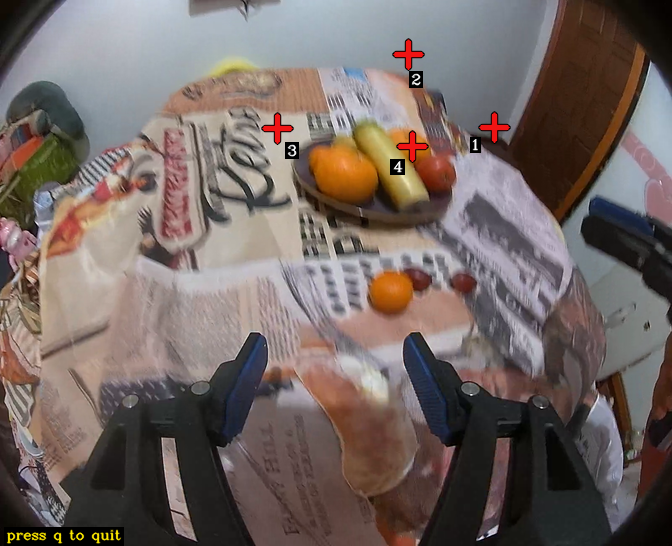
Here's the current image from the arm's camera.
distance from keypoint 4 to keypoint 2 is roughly 1.330 meters
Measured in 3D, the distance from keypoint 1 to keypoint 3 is 2.112 meters.
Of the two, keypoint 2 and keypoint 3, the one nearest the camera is keypoint 3.
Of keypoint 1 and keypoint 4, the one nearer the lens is keypoint 4.
